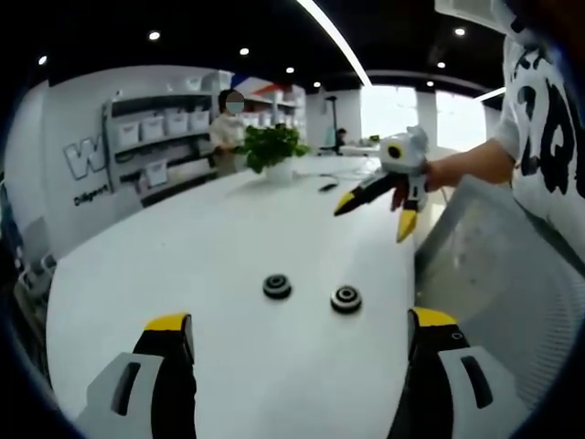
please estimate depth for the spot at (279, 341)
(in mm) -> Around 209 mm.
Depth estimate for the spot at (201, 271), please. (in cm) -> Around 34.4 cm.
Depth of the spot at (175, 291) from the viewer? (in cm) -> Around 28.9 cm.
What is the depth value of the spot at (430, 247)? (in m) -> Around 0.312 m.
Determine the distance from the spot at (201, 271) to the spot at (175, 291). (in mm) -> Around 71 mm.
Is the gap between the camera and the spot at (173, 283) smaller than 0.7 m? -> Yes.
